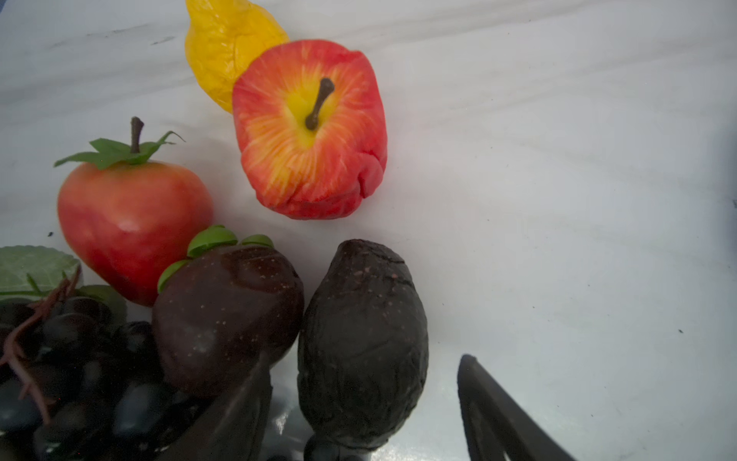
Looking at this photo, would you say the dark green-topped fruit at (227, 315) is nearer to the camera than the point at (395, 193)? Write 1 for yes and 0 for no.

1

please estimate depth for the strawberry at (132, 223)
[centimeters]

10.8 centimeters

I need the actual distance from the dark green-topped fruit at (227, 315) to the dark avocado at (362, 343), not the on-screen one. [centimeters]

5.0 centimeters

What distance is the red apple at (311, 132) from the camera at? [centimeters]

9.4 centimeters

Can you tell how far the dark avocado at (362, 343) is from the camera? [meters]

0.090 meters

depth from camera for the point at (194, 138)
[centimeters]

16.0 centimeters

